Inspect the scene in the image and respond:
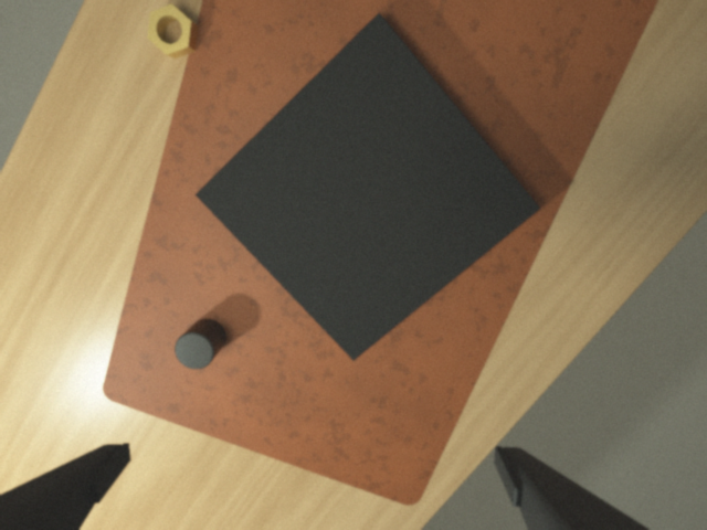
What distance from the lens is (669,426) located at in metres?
1.441

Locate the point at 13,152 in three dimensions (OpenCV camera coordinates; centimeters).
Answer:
(-29.3, -9.7, 41.8)

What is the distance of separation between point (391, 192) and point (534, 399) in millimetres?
235

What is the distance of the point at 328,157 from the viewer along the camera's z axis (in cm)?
38.2

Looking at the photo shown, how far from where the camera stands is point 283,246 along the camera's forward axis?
40.1cm

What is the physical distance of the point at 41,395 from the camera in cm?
47.3

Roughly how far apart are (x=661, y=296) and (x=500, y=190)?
1.228 metres

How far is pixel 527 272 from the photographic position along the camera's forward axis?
41.8 centimetres

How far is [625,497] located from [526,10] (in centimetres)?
162.4

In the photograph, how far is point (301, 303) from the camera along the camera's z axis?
16.22 inches

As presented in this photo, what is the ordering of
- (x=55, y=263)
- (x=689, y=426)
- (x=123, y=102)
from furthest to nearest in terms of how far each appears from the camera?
(x=689, y=426)
(x=55, y=263)
(x=123, y=102)

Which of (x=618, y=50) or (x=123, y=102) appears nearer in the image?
(x=618, y=50)

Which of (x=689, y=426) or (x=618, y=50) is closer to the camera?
(x=618, y=50)

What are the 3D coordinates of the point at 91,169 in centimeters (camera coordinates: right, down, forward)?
(-22.6, -8.2, 41.7)

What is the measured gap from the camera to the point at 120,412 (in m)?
0.473

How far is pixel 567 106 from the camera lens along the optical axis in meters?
0.385

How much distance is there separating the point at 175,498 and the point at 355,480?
0.609 ft
